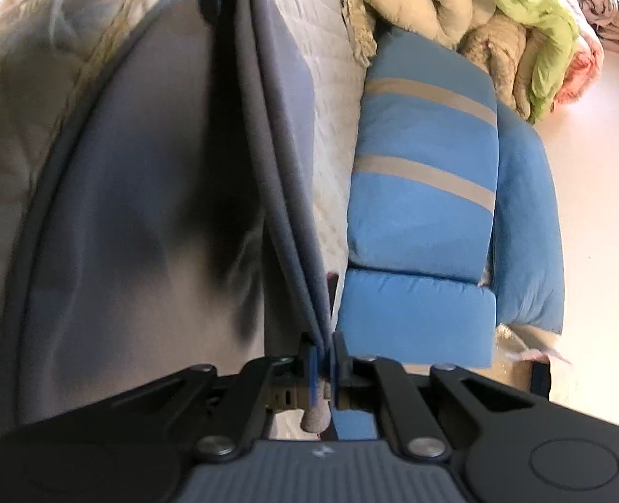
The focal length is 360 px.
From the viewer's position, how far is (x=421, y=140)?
0.66 m

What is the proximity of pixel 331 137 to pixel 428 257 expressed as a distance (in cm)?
28.1

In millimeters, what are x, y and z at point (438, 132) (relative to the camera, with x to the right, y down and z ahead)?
(258, -241, 662)

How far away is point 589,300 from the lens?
78.4 cm

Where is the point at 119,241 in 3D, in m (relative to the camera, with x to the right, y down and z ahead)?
(-0.070, -0.004, 0.119)

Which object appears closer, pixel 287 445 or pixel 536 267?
pixel 287 445

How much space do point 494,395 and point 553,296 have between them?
85.9 centimetres

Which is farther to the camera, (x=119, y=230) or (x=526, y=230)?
(x=526, y=230)

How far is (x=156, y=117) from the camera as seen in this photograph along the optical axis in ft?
0.43

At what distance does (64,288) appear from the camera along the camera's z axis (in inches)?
3.99

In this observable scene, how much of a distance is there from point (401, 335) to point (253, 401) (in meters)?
0.55

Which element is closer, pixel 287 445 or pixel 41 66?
pixel 287 445

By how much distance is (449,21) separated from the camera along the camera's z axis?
0.64 metres

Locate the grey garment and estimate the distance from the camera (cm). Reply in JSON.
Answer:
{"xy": [139, 200], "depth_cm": 12.6}

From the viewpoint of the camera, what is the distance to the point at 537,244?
69.9 centimetres

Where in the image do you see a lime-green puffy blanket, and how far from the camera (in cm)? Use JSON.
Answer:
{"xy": [530, 11], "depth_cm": 54.4}

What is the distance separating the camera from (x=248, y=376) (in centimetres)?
7.8

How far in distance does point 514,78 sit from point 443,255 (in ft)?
2.07

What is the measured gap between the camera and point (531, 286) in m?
0.68
